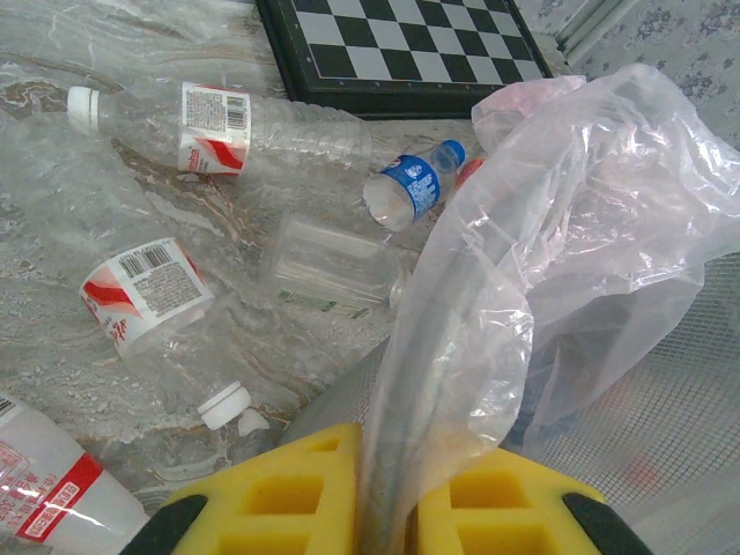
- In a left-right flipped copy of this picture, which side would the blue-capped bottle at pixel x=417, y=179 be on relative to the white-capped bottle at pixel x=117, y=220, right or left?
- Left.
- Which edge of the image, right or left, should be trimmed inward to remove the white-capped bottle at pixel x=117, y=220 while keeping the blue cap at pixel x=453, y=145?
- Left.
